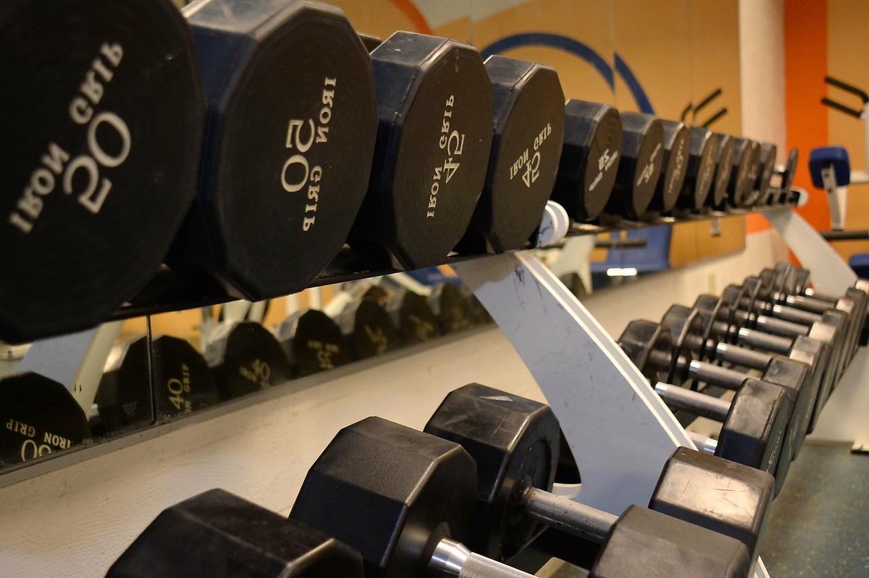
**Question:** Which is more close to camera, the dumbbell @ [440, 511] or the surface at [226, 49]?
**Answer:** surface at [226, 49]

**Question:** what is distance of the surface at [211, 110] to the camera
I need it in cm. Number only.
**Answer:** 54.1

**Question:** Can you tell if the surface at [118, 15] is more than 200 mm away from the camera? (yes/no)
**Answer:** yes

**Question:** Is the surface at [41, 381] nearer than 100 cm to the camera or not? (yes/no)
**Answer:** yes

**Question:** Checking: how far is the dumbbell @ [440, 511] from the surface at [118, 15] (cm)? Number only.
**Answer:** 38.3

